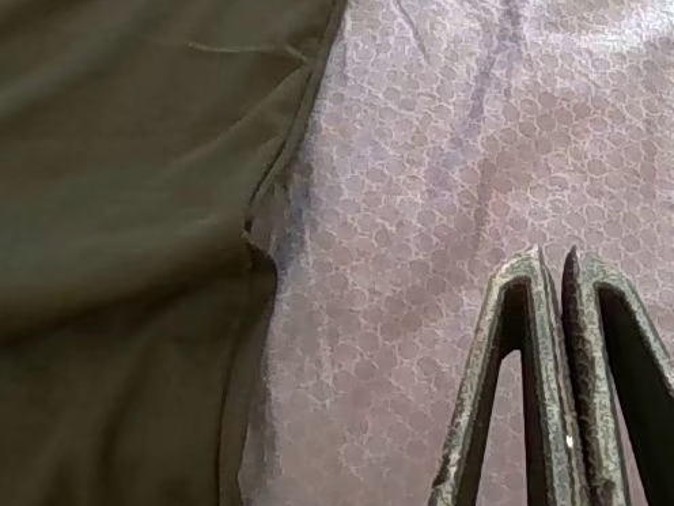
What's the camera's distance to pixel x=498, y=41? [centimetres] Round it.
33 centimetres
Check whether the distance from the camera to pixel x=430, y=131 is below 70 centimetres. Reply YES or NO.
YES
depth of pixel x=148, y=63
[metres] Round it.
0.33 metres
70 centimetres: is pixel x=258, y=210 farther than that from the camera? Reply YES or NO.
NO
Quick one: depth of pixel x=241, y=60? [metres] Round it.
0.33 metres
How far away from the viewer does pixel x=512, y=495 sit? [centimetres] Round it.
26 centimetres
